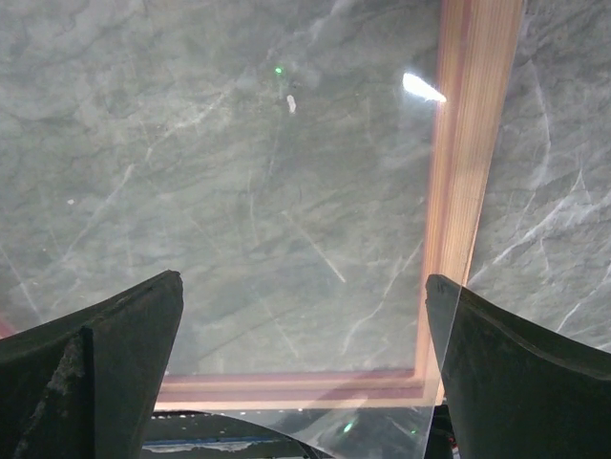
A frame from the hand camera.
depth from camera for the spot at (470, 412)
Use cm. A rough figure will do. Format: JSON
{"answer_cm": 10}
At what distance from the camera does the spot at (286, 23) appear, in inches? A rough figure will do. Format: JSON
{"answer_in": 6}
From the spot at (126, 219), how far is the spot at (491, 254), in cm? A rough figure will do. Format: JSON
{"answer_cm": 20}
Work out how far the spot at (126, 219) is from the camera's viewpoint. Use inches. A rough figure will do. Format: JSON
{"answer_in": 9}
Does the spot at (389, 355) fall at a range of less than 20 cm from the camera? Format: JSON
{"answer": false}
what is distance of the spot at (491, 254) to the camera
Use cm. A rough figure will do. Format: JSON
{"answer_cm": 23}
